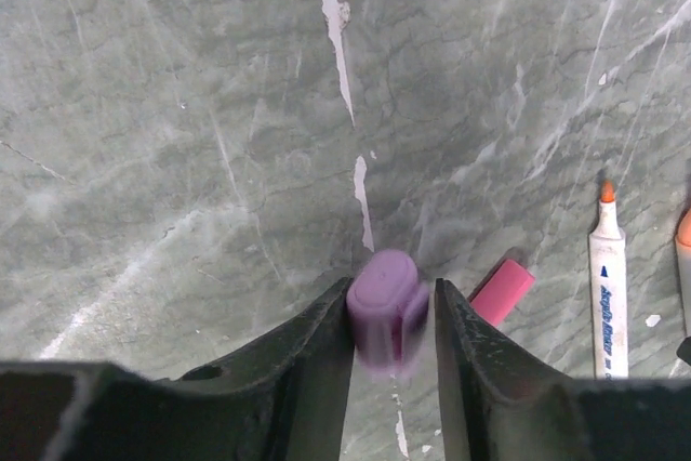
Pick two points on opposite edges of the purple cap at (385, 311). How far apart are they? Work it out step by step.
Actual size ~ 3.5 cm
Endpoints: (379, 371), (392, 250)
Apparent size = sqrt((392 - 379)**2 + (371 - 250)**2) = 122 px
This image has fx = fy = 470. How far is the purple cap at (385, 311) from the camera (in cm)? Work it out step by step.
Distance = focal length * actual size / apparent size = 470 * 3.5 / 122 = 13.5 cm
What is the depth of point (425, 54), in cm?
13.2
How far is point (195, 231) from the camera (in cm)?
13.1
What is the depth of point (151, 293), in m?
0.134
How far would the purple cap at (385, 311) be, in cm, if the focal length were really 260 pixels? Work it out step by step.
Distance = focal length * actual size / apparent size = 260 * 3.5 / 122 = 7.5 cm
